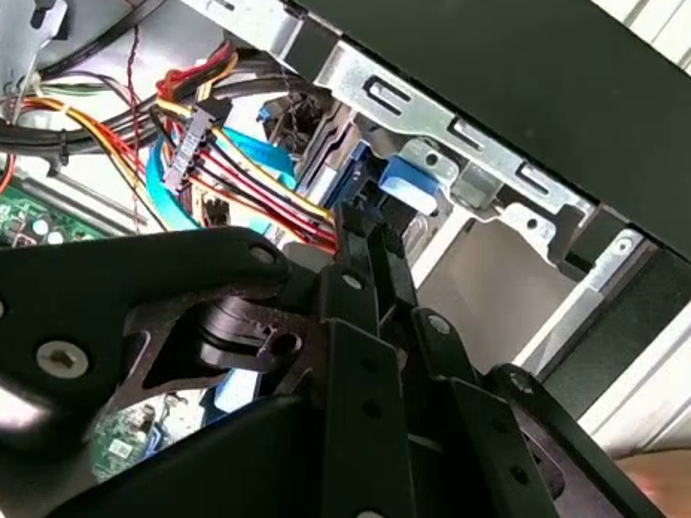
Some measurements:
Along the optical axis, the surface at <557, 226> lies beyond the surface at <477, 447> by 8.7 centimeters.
The surface at <104, 162> lies at a distance from the surface at <685, 237> of about 27.0 centimeters.
Between the surface at <545, 212> and the surface at <149, 30>, the object deeper in the scene is the surface at <149, 30>.
The camera's distance to the surface at <104, 162> comes out to 31.1 centimeters.
The estimated depth of the surface at <639, 299> from the camera is 16.8 centimeters.
